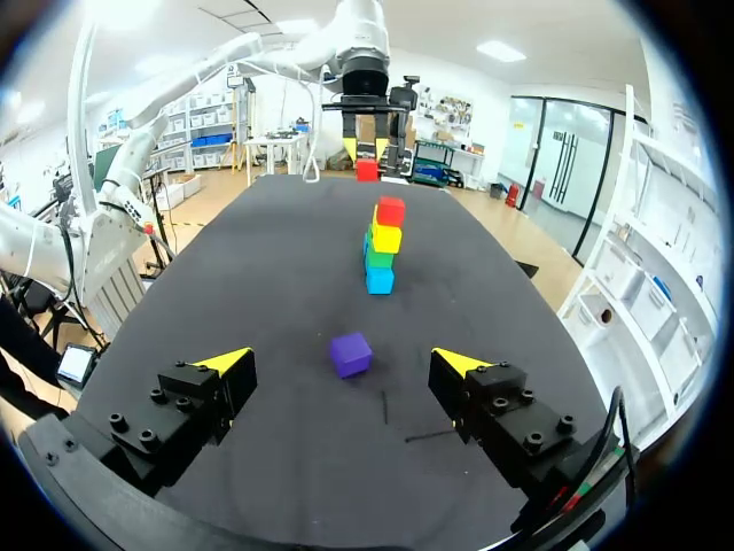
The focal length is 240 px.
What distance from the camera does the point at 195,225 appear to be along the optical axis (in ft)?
6.923

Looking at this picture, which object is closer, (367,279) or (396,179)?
(367,279)

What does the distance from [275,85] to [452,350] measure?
4.812 meters

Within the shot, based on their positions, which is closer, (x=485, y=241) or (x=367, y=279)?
(x=367, y=279)

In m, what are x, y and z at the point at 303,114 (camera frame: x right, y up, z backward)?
(-0.848, 2.712, -3.624)

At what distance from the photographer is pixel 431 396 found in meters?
0.205

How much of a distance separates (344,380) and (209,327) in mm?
168

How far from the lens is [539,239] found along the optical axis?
273.3 cm

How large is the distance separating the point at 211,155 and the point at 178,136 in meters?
1.047

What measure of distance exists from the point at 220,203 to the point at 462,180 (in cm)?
424.9

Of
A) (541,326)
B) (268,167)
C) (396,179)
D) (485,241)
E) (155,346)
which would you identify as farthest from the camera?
(268,167)

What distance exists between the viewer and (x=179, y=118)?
3373mm

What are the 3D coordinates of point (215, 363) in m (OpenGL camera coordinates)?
(-0.054, -0.038, -0.080)

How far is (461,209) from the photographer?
0.689m

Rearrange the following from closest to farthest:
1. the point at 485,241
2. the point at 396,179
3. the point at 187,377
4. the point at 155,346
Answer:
the point at 187,377 < the point at 155,346 < the point at 485,241 < the point at 396,179

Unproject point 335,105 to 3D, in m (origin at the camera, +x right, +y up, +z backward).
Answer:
(-0.025, 0.258, -0.323)

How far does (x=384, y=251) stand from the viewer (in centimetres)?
30.5

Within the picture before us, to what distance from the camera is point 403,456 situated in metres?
0.155

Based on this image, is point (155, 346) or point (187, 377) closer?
point (187, 377)

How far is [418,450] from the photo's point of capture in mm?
159

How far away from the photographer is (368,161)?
0.334m

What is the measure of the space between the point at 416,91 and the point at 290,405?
496.9 centimetres

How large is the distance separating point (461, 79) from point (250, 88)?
397.1 cm
